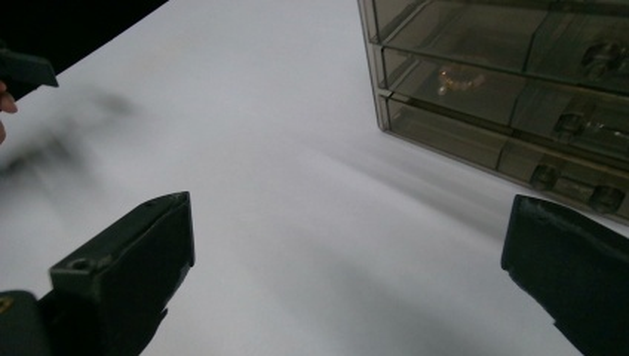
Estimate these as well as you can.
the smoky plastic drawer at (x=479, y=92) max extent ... 2.7 in
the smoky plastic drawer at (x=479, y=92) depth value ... 6.0 in
